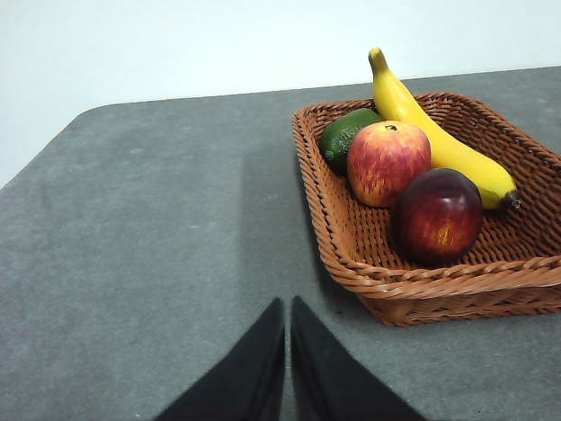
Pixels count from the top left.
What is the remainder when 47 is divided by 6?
The remainder is 5
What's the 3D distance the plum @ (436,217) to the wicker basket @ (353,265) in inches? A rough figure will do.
3 in
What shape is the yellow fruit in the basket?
Long and slightly curved
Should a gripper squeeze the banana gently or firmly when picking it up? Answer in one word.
Gently
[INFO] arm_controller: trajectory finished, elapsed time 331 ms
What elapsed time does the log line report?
331 ms
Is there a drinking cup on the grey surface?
No, there is no cup on the grey surface.
